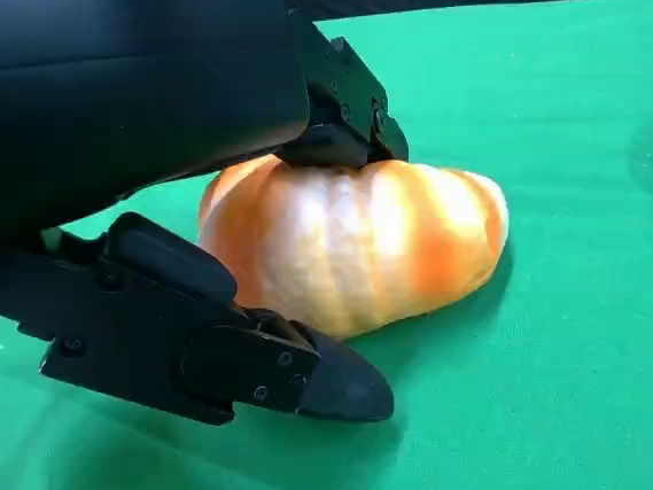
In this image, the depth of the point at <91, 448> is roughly 127 millimeters.
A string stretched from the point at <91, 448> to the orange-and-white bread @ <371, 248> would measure 99 millimeters.
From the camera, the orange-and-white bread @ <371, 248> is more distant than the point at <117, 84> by 59 millimeters.
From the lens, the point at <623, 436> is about 106 millimeters away.
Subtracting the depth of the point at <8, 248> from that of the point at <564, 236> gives 96 millimeters.
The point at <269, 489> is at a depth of 110 millimeters.
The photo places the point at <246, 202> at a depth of 129 millimeters.
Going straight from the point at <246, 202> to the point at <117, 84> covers 67 millimeters.
